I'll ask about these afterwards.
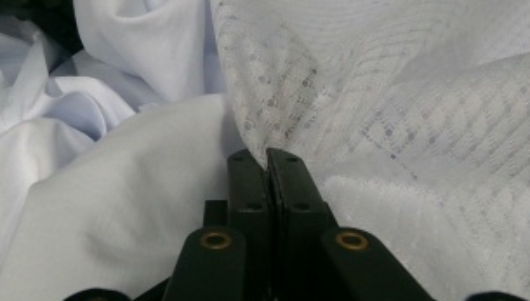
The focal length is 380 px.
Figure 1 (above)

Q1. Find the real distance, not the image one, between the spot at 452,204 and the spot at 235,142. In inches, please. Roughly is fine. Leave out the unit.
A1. 4

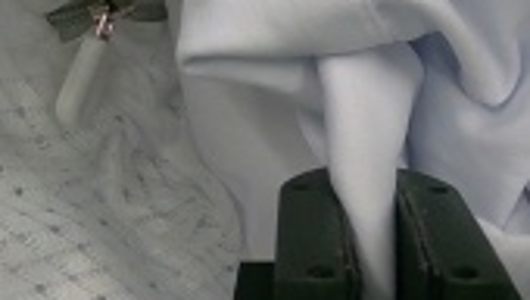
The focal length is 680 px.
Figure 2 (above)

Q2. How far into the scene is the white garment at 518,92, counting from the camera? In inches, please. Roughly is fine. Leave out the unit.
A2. 5

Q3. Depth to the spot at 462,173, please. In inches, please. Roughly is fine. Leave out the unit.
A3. 5

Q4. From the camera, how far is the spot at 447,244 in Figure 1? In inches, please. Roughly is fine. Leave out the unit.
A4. 7

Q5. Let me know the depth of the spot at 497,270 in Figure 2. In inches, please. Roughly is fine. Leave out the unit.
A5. 3

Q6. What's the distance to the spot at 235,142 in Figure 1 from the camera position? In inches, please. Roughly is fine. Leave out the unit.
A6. 6

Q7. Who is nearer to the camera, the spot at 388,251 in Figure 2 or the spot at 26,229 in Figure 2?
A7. spot at 388,251 in Figure 2

